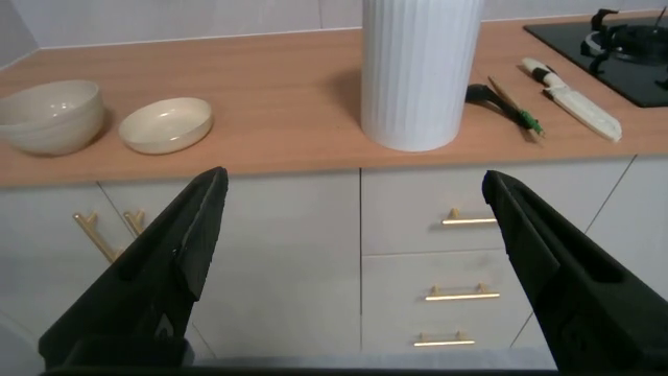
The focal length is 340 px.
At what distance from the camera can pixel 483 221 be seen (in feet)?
1.827

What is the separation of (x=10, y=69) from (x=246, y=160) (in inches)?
29.54

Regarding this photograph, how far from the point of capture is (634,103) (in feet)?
1.728

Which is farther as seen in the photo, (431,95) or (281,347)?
(281,347)

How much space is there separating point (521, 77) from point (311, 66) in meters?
0.401

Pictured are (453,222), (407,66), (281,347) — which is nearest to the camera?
(407,66)

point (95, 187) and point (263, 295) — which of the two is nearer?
point (95, 187)

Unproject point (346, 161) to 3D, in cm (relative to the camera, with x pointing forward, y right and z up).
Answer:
(45.6, 1.8, 3.5)

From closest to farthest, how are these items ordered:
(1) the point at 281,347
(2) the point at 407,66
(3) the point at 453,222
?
(2) the point at 407,66 < (3) the point at 453,222 < (1) the point at 281,347

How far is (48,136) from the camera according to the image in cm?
44.3

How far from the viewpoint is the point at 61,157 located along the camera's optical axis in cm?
48.2

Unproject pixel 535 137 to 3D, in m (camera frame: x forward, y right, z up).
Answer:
(0.481, 0.292, 0.072)

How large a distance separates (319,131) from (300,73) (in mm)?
228

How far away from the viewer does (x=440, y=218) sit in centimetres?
56.3

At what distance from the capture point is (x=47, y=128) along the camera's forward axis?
1.426 ft

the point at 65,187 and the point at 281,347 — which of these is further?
the point at 281,347

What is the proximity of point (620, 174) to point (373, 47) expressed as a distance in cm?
42.3

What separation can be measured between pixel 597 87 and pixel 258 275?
0.696 m

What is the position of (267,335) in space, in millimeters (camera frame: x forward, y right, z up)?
(870, -168, -385)

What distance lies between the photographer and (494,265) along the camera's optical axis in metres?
0.661

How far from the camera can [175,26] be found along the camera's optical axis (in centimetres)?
86.9

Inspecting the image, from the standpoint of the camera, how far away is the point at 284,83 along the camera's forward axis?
2.119 ft

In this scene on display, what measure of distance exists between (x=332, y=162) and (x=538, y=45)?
0.568 m
